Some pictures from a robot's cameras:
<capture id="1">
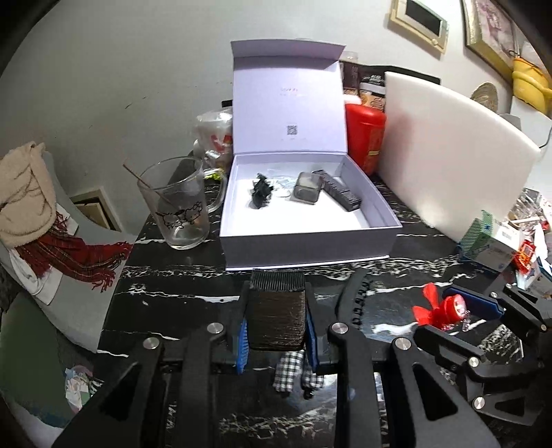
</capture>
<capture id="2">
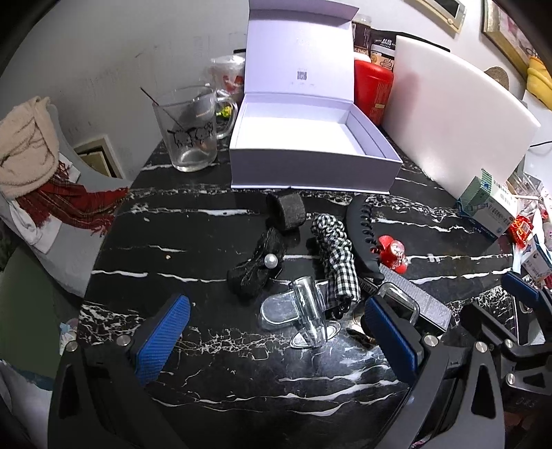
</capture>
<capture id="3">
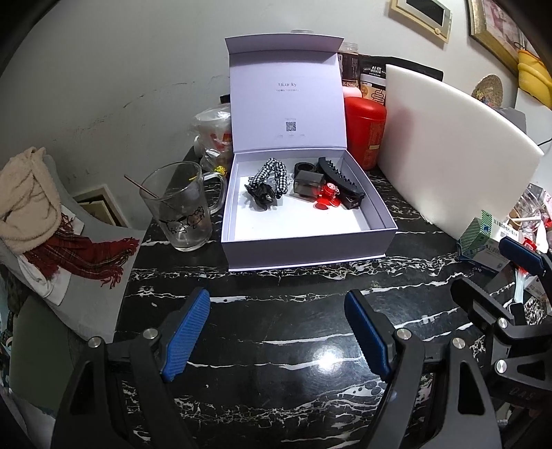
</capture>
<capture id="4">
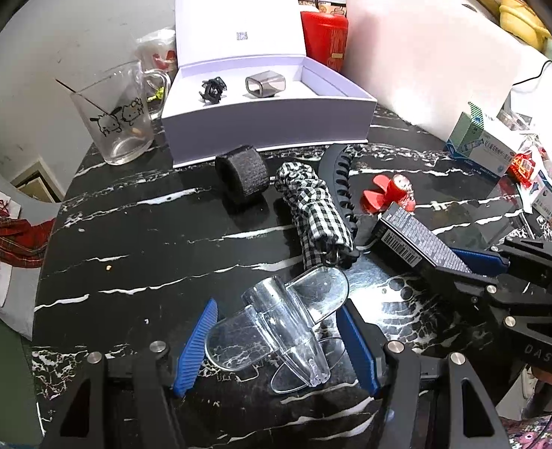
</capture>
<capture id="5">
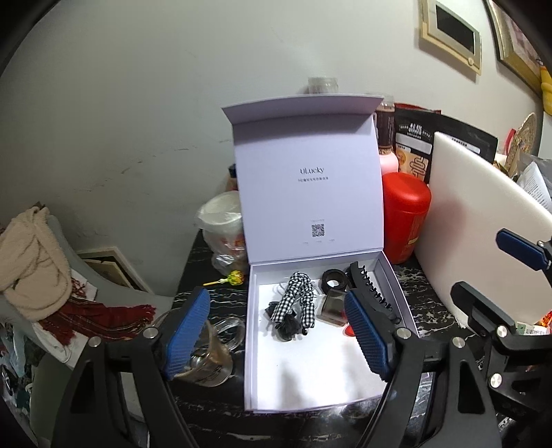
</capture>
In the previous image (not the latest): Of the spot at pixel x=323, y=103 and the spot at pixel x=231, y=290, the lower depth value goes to the spot at pixel x=231, y=290.
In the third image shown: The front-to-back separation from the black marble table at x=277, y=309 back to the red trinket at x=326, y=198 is 4 in.
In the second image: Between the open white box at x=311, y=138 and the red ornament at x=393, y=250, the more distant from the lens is the open white box.
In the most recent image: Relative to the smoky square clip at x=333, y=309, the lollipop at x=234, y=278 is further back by 3 in.
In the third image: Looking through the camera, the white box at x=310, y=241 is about 10 in away.
